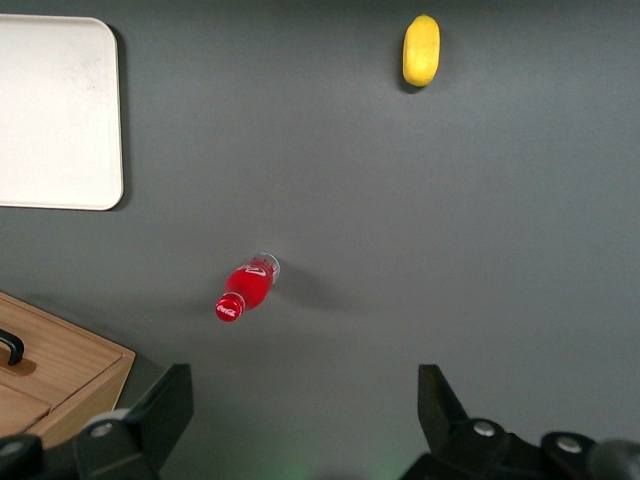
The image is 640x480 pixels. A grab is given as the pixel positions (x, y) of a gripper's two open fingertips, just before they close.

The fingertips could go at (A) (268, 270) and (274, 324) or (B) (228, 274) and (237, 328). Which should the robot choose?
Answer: B

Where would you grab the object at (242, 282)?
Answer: [[217, 282], [247, 323]]

